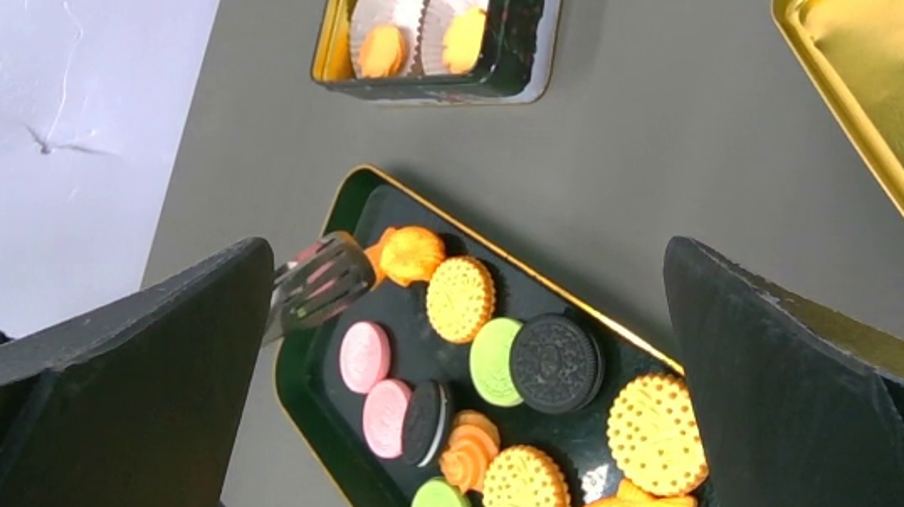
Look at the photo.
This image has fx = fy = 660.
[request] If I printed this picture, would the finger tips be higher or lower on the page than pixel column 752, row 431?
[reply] higher
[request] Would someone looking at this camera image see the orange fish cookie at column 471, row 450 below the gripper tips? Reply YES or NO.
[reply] YES
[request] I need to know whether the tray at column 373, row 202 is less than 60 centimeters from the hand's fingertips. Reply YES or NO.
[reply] YES
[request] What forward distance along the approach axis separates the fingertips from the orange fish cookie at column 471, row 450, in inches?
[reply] 0.9
